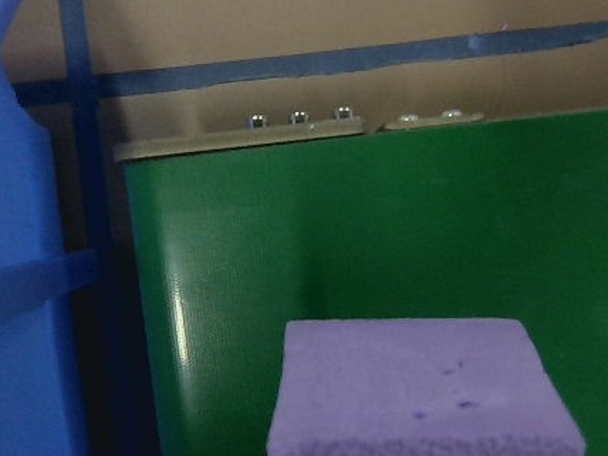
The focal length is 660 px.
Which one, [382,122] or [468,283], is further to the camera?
[382,122]

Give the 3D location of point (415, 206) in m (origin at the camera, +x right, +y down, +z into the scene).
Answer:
(0.035, -0.007, 0.207)

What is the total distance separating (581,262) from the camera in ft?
0.677

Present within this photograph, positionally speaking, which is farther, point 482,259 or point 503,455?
point 482,259

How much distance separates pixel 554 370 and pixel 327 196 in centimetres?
9.3

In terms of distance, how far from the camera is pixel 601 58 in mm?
267

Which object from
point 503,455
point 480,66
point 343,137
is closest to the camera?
point 503,455

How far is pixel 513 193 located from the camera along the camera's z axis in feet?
0.675

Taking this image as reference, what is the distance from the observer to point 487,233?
20.7cm

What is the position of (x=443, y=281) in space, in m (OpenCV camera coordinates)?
(0.045, 0.017, 0.208)

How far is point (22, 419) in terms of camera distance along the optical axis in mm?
216

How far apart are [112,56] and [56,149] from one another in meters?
0.045

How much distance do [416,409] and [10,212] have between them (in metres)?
0.159

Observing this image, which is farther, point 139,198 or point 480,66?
point 480,66

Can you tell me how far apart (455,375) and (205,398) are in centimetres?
10.2

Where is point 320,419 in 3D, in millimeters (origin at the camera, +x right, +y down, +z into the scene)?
(3, 37, 127)

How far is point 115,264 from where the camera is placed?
0.918 ft

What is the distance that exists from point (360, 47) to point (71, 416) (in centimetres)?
18.5

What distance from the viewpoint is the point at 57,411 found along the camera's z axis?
244mm

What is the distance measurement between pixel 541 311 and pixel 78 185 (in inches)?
7.44

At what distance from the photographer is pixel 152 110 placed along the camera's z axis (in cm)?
27.8

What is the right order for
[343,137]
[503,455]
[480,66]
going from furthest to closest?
1. [480,66]
2. [343,137]
3. [503,455]

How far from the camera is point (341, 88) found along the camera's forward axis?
27.4 centimetres
